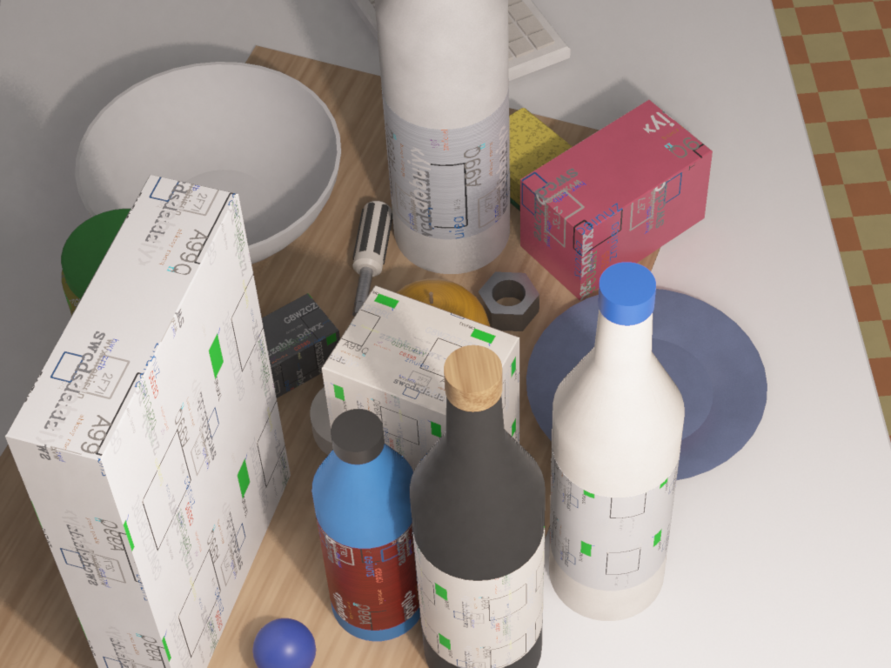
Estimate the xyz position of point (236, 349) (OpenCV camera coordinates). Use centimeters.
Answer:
(-12.4, 0.9, 107.5)

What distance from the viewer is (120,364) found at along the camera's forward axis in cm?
94.6

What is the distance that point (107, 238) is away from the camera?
1228 millimetres

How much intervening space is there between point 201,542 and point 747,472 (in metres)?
0.384

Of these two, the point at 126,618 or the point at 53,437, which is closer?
the point at 53,437

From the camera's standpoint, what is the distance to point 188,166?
4.655ft

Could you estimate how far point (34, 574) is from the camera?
1.208 metres

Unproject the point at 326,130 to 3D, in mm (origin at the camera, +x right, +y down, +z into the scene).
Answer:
(-90, -155, 1376)

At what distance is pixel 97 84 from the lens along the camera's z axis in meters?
1.489

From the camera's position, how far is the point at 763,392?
1.258 metres

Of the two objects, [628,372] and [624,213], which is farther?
[624,213]

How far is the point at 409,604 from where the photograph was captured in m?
1.148

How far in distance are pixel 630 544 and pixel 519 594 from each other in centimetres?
8.9

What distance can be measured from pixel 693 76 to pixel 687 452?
0.376 metres

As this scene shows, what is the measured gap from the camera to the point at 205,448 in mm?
1062

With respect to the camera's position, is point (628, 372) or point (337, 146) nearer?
point (628, 372)

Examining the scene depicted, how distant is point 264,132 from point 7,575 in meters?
0.410
